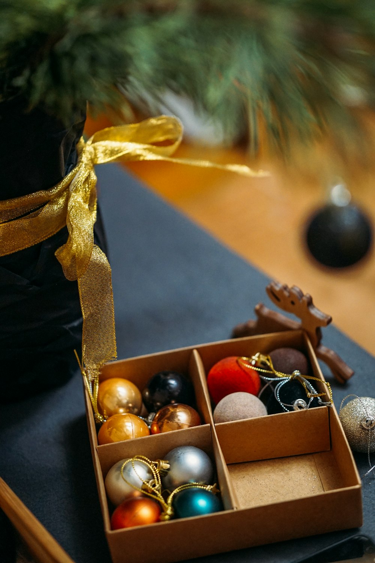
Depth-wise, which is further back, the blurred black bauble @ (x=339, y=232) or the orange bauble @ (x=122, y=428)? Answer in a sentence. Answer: The blurred black bauble is deeper.
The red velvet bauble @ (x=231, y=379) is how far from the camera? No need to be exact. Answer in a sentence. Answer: Its depth is about 0.53m.
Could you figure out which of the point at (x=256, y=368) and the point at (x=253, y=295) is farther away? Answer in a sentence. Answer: The point at (x=253, y=295) is deeper.
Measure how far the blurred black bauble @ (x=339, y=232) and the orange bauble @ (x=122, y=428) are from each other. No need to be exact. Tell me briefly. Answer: Looks like 0.32m.
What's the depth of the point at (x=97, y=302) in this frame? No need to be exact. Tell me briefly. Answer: Around 0.51m.
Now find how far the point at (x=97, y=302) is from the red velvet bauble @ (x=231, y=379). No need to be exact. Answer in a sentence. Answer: My estimate is 0.09m.
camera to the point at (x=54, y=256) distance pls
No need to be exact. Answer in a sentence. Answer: I'd say 0.50m.
